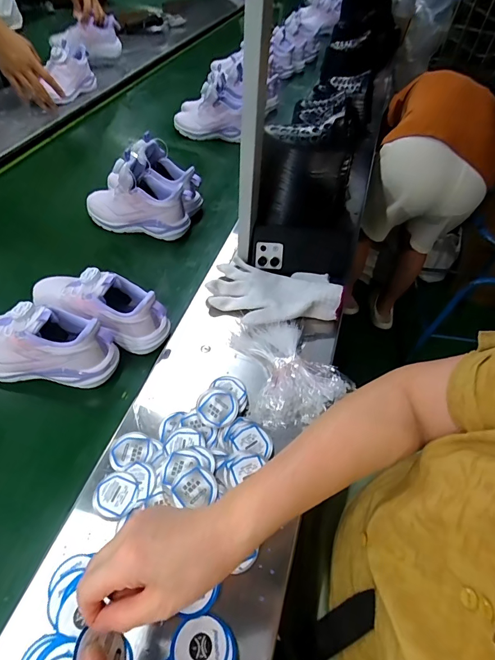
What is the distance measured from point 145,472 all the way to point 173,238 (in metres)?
0.444

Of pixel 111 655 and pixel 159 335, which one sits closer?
pixel 111 655

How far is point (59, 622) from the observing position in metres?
0.340

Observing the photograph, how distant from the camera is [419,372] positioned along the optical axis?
350 mm

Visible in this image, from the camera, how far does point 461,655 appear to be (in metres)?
0.230

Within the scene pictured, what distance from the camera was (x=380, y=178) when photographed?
3.541 ft

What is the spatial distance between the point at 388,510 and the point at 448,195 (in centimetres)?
92.6

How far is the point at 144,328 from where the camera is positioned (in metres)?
0.528

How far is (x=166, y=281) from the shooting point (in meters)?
0.661

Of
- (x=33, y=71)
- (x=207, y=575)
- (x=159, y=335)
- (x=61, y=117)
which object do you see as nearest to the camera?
(x=207, y=575)

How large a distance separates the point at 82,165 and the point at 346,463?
1123mm

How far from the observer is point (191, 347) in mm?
582

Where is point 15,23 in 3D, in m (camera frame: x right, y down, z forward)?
(-0.660, -0.870, 1.059)

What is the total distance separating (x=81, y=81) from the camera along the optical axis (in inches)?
41.19

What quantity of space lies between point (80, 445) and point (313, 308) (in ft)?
1.197

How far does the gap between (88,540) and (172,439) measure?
0.413ft

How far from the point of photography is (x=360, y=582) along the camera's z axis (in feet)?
1.296

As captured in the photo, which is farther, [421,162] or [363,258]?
[363,258]

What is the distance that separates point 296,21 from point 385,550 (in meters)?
1.942

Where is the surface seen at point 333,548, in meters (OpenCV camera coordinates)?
(0.105, 0.267, 0.457)

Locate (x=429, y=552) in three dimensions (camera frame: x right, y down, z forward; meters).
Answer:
(0.140, 0.171, 0.285)

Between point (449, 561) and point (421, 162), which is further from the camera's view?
point (421, 162)

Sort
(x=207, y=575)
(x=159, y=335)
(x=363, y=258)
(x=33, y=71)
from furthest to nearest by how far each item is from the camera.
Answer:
(x=363, y=258)
(x=33, y=71)
(x=159, y=335)
(x=207, y=575)
